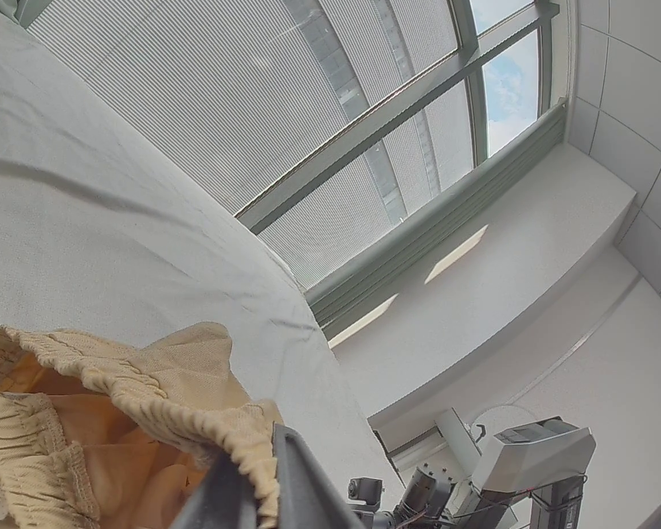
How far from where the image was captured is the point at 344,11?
3.593 ft

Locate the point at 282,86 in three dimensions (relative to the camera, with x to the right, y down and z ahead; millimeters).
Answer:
(-180, -793, 1202)

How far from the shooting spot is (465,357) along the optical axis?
1.952 meters

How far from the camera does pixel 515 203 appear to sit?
2.247 metres

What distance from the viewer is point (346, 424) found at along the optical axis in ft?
2.882

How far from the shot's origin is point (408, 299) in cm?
224.9

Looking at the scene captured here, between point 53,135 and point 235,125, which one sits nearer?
point 53,135

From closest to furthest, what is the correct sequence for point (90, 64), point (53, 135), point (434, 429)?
point (53, 135) → point (90, 64) → point (434, 429)

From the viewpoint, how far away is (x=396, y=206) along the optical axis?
6.447 feet

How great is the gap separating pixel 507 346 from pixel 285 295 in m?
2.223

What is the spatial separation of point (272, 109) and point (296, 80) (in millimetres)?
171

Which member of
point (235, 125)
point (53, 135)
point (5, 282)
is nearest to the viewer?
point (5, 282)

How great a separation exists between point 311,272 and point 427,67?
4.672 feet

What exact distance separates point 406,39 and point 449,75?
0.974ft

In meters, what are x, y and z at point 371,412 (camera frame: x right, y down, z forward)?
(0.317, 1.009, 1.960)

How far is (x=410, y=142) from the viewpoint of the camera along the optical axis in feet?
5.481

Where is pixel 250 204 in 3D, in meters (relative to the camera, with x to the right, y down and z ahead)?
(-0.422, -0.325, 1.540)

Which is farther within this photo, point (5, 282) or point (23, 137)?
point (23, 137)

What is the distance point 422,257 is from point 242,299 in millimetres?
1806

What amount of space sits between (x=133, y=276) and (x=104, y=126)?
55.6cm

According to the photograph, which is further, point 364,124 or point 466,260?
point 466,260

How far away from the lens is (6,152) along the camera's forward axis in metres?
0.248

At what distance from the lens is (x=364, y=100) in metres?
1.464
